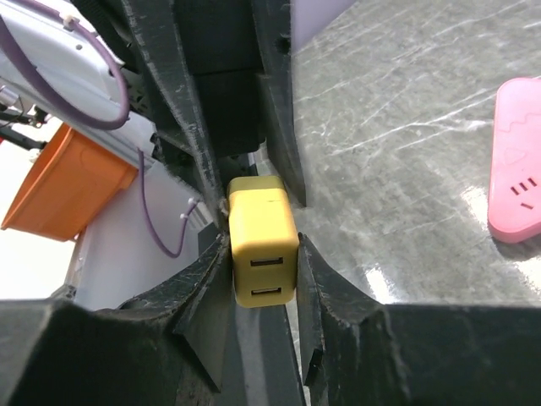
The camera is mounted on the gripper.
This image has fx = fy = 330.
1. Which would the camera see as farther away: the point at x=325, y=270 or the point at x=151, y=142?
point at x=151, y=142
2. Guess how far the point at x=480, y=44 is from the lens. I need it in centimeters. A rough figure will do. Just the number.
38
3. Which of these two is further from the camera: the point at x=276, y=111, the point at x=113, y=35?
point at x=113, y=35
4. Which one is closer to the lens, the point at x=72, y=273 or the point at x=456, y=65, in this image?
point at x=456, y=65
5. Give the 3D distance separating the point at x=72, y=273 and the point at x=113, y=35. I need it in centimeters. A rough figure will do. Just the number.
72
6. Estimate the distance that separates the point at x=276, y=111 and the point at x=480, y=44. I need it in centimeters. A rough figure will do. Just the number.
35
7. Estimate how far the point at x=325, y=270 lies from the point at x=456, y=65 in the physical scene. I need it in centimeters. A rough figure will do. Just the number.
39
